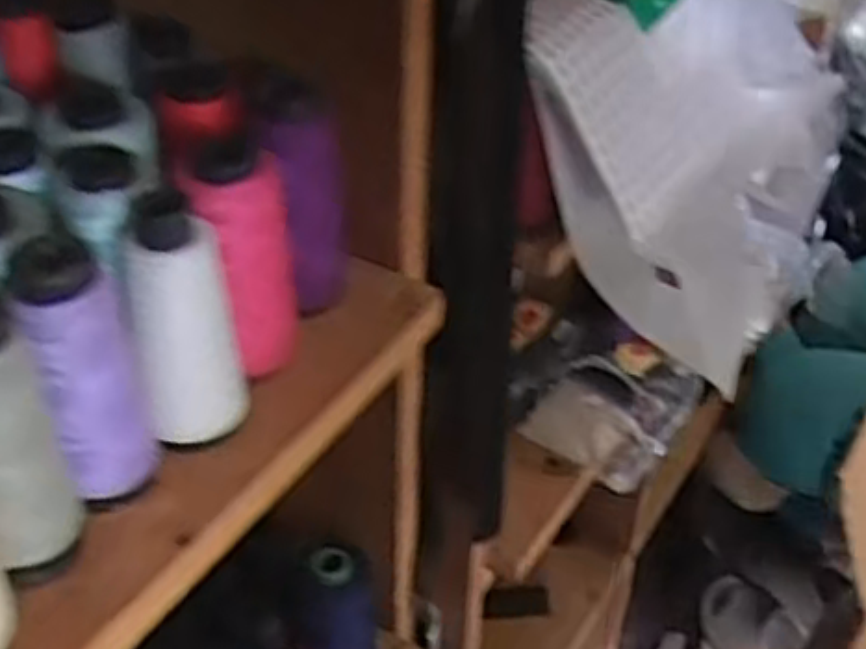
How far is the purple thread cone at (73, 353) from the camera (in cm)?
45.8
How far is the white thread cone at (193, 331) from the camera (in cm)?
48.4
